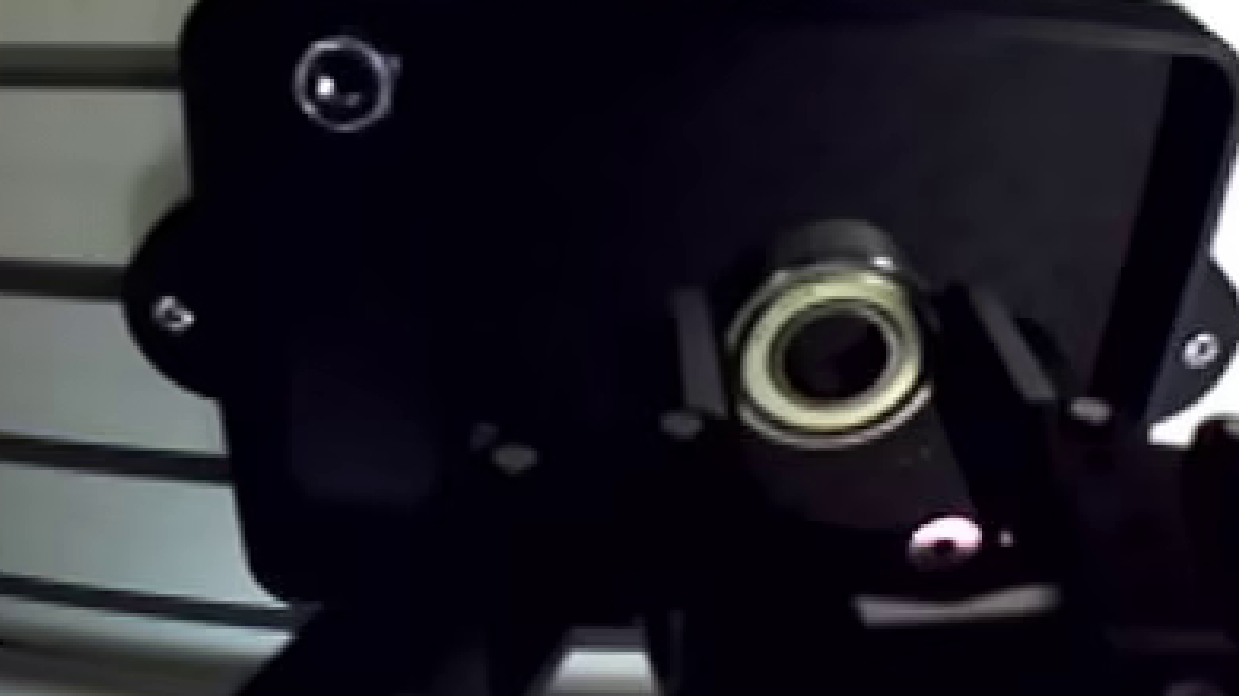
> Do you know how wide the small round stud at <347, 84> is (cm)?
1.8 centimetres
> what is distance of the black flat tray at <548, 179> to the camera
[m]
0.225 metres
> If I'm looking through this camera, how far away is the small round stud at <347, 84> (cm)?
21.3 centimetres
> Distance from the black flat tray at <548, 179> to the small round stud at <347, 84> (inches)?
1.6 inches
